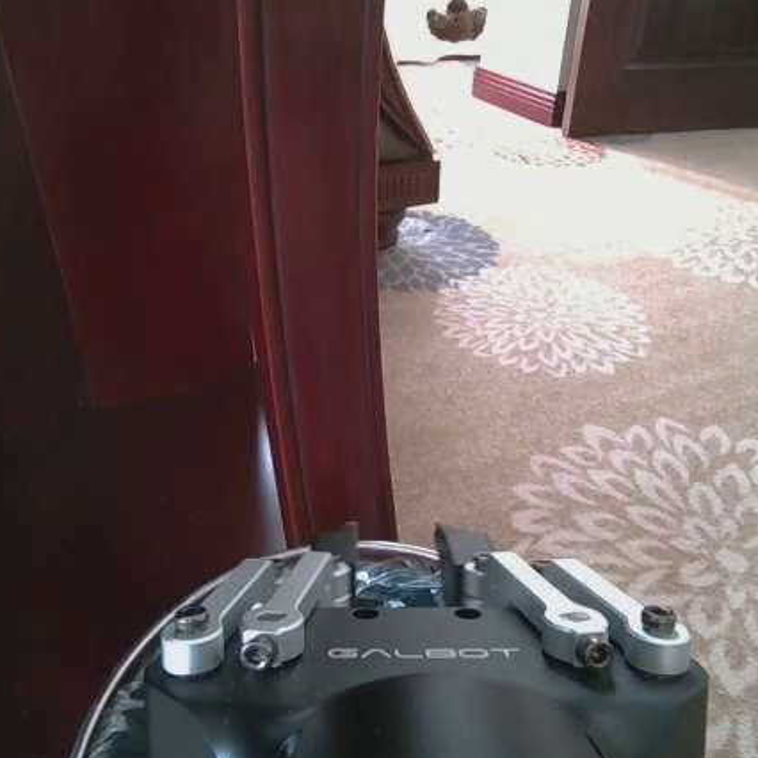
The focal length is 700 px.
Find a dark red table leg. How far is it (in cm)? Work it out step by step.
Location: (310, 258)
Endpoints: (256, 249), (376, 247)
Apparent span = √((376 - 256)² + (249 - 247)²) = 120 px
Physical span ≈ 6.2 cm
Distance = focal length × physical span / apparent span = 700 × 6.2 / 120 = 36.2 cm
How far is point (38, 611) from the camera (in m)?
0.555
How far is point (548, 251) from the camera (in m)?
1.247
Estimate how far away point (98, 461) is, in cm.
69.5
